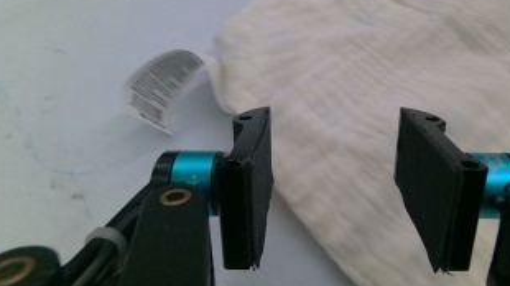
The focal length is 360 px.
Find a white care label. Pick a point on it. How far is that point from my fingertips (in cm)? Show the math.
Where the fingertips would meet: pixel (331, 143), depth ≈ 11.4 cm
White care label: pixel (157, 83), depth ≈ 18.5 cm
Ahead = object depth − fingertip depth = 18.5 − 11.4 = 7.1 cm
Right of the fingertips ≈ -8.4 cm
Down from the fingertips ≈ -2.7 cm
Straight-line distance = √(ahead² + right² + down²) = √(7.1² + (-8.4)² + (-2.7)²) = 11.3 cm
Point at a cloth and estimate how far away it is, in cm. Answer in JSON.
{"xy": [484, 32], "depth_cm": 21.1}
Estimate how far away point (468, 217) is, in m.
0.07
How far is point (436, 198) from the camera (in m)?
0.08
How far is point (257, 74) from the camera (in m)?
0.20
